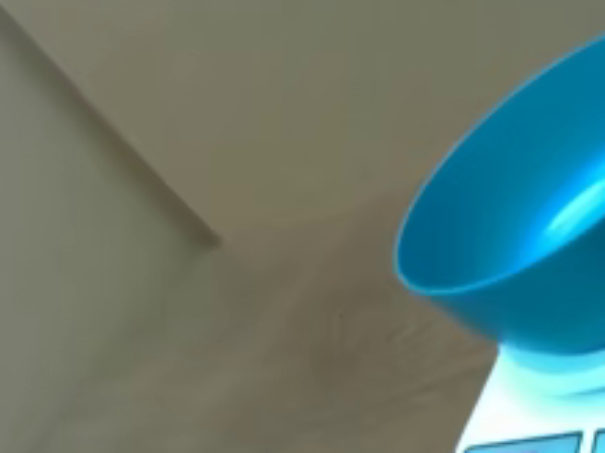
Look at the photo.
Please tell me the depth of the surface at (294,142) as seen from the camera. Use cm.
approx. 92.3 cm

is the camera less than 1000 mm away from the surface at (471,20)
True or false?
true

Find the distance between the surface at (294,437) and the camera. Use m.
approx. 0.581 m

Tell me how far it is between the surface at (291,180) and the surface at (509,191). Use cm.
approx. 53.5 cm

